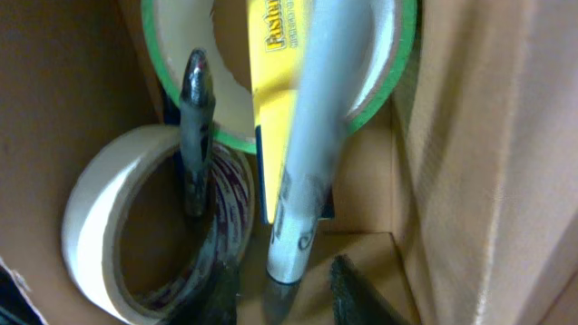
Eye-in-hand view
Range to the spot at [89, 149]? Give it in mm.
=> Around 121 millimetres.
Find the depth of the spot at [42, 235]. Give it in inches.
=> It's 4 inches away.
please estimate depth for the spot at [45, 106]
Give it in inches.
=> Somewhere near 4 inches.
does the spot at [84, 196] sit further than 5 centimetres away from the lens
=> Yes.
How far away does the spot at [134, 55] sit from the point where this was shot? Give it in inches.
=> Its depth is about 6 inches.
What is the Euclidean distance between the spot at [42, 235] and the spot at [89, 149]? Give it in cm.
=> roughly 4 centimetres
